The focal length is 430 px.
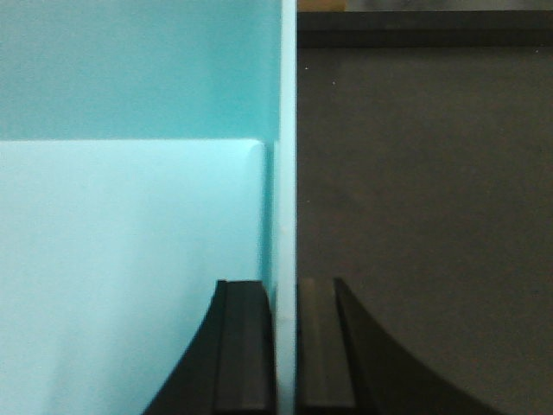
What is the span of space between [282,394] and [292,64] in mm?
105

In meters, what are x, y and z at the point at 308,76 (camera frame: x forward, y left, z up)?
(0.818, -0.063, 0.222)

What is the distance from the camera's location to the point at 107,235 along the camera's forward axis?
213mm

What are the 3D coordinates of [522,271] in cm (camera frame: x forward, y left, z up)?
(51.7, -29.6, -9.4)

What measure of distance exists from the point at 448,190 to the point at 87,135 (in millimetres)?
529

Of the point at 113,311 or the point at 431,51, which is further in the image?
the point at 431,51

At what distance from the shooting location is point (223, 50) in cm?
22.3

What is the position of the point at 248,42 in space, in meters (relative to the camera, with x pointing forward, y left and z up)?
(0.218, 0.014, 0.076)

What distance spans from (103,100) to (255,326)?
7.64 inches

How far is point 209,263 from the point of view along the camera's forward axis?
8.56 inches

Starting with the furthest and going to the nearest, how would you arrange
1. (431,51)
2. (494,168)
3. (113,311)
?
(431,51)
(494,168)
(113,311)

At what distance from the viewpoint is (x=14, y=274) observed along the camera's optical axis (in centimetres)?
20.4

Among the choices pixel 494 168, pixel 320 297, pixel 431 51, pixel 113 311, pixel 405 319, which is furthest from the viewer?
pixel 431 51

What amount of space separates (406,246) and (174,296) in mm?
420

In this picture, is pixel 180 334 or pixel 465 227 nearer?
pixel 180 334

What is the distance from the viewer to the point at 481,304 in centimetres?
48.7

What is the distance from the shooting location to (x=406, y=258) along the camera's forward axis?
1.839 feet

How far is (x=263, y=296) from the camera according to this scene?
10.7cm

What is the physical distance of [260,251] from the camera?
8.60 inches

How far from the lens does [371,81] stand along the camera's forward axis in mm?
802

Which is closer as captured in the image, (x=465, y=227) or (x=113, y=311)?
(x=113, y=311)

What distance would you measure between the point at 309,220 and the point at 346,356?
1.711 feet

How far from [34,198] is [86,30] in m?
0.089
